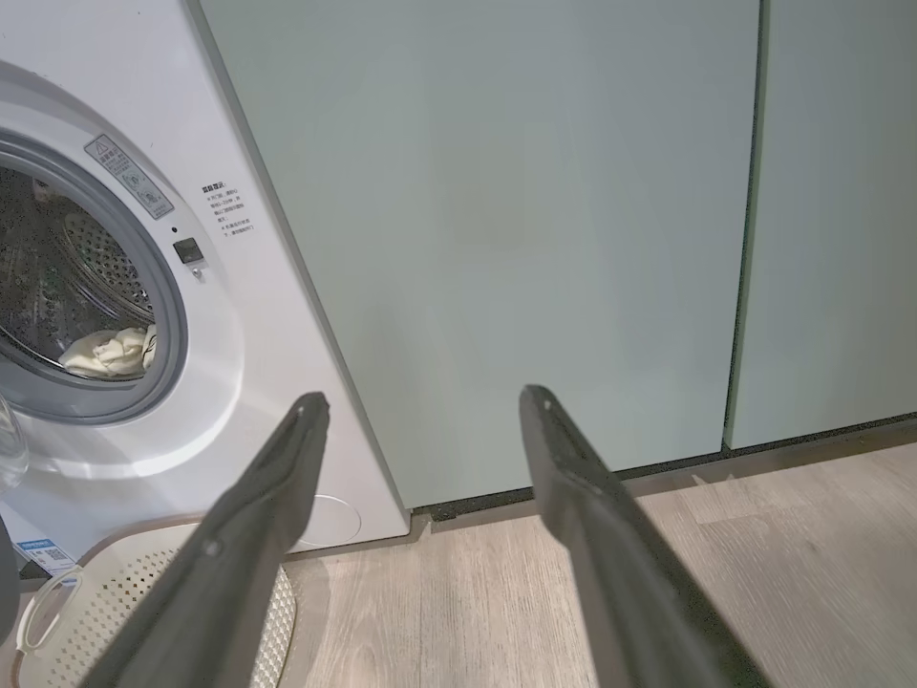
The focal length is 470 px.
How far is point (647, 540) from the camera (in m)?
0.07
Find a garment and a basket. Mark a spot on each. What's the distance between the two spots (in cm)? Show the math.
Garment: at (107, 354), depth ≈ 60.9 cm
Basket: at (116, 576), depth ≈ 63.6 cm
Difference across the image ≈ 30.8 cm
Depth difference = 63.6 - 60.9 = 2.7 cm
Distance = √(difference across the image² + depth difference²) = √(30.8² + 2.7²) = 30.9 cm
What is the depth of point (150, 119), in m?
0.38
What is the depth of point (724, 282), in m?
0.46
